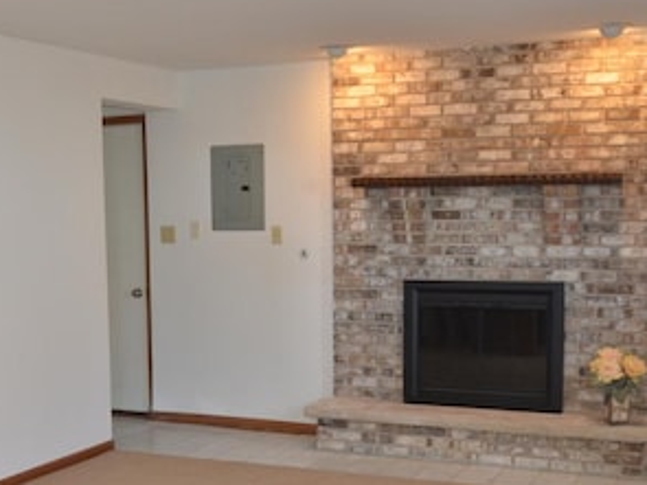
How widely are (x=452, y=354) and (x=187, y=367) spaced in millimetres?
1910

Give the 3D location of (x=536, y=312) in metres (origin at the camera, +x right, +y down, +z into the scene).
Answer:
(1.26, 0.42, 6.20)

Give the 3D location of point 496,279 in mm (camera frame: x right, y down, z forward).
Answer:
(1037, 229, 6278)

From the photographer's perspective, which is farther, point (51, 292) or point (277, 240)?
point (277, 240)

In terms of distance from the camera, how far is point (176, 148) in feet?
23.3

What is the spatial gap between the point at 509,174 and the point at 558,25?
1.01 metres

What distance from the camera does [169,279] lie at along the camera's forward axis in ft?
23.5

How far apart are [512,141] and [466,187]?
38cm

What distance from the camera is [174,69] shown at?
689 cm

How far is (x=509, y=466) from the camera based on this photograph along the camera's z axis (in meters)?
5.94

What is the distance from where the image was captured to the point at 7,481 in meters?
5.42

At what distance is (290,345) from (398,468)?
51.1 inches

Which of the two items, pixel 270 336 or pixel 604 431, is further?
pixel 270 336

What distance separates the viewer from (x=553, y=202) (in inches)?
241

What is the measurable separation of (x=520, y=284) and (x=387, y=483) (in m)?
1.49

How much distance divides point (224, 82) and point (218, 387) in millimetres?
2064

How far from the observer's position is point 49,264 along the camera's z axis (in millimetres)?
5755

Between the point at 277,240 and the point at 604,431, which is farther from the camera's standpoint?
the point at 277,240

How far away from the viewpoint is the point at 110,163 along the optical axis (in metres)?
7.43

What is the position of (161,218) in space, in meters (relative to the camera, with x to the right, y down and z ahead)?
(-1.13, -0.17, 7.19)

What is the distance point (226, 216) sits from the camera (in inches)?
274
